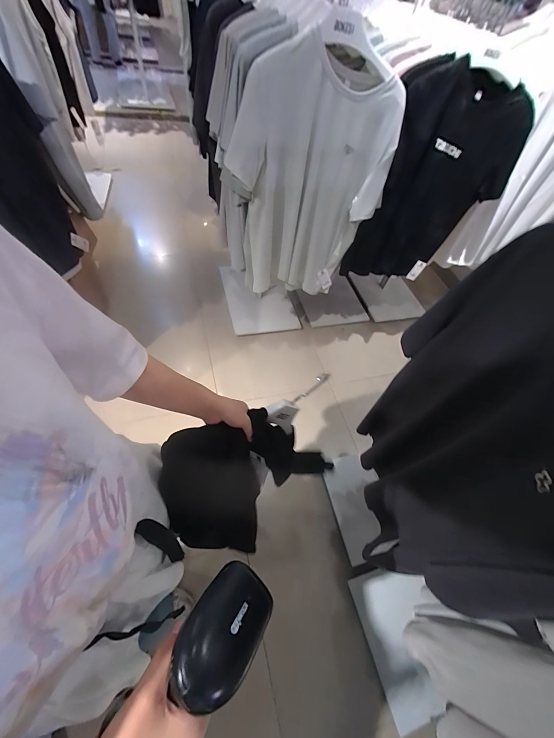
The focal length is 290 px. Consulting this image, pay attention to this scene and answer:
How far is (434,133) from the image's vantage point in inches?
33.36

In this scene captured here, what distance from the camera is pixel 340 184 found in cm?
93.2

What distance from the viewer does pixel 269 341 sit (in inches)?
66.48

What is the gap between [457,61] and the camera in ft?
2.433

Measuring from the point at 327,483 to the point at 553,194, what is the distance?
1.459 m

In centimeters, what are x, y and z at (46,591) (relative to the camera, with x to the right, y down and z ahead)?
(-16.7, 16.1, 21.3)

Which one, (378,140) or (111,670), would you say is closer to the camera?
(111,670)

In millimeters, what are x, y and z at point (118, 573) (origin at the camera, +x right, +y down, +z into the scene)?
(-149, 193, 278)

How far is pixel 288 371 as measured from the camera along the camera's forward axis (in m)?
1.635

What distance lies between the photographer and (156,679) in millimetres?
221

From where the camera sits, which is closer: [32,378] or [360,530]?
[32,378]

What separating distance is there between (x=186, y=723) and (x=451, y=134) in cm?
130.1

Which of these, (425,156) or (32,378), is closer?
(32,378)

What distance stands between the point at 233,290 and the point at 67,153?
96.9 cm

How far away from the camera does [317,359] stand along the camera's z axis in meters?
1.685

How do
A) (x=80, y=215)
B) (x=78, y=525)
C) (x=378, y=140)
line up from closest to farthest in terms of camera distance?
1. (x=78, y=525)
2. (x=378, y=140)
3. (x=80, y=215)

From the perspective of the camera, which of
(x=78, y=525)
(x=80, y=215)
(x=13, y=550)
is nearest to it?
(x=13, y=550)

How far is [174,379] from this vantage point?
1.410ft

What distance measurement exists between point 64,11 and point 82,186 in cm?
137.8

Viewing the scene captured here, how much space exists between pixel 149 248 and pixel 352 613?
8.300 feet

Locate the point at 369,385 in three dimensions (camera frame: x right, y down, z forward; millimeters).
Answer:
(511, 93, 1621)

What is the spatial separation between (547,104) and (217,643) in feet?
4.980

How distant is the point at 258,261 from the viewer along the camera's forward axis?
1.096 m
